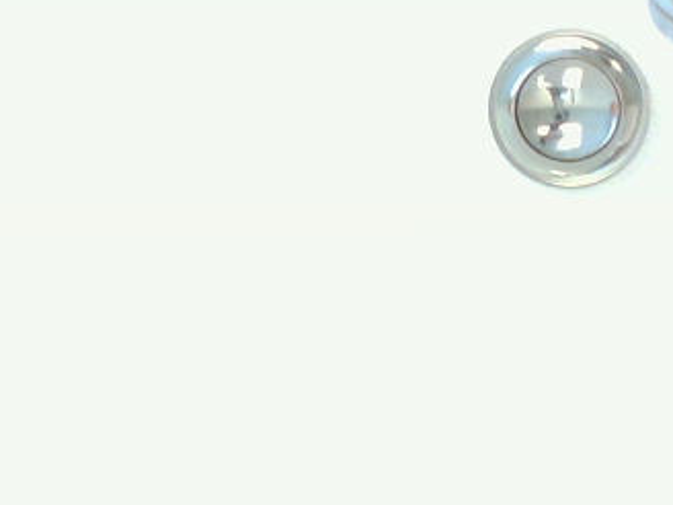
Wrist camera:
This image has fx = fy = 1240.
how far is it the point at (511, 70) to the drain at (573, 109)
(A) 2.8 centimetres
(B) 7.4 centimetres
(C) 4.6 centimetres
(A) 2.8 centimetres
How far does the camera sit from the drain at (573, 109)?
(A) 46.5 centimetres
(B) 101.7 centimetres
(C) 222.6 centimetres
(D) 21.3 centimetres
(A) 46.5 centimetres
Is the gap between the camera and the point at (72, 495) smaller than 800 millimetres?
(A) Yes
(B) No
(A) Yes
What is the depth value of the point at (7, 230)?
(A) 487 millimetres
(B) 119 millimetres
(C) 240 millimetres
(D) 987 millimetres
(A) 487 millimetres
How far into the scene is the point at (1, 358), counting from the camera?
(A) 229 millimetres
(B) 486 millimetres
(B) 486 millimetres
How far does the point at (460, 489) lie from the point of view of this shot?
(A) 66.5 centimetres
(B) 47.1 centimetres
(B) 47.1 centimetres
